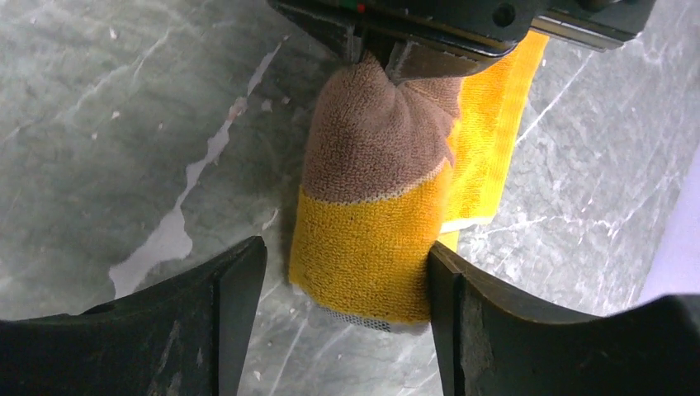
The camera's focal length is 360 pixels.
Operator: How far away is the cloth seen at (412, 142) from the hand's fingertips? A rough figure will do.
Robot: Roughly 2 inches
